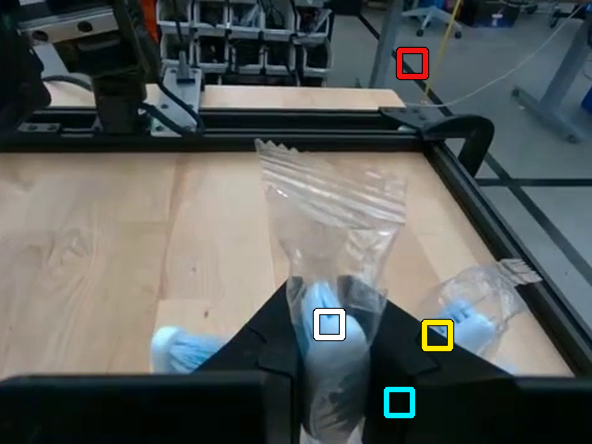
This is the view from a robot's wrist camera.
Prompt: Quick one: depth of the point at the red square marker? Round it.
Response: About 122 inches.

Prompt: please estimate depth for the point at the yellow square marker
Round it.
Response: Maybe 3 inches.

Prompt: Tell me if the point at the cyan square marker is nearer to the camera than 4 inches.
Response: Yes

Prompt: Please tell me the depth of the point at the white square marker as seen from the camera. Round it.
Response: 3 inches, roughly.

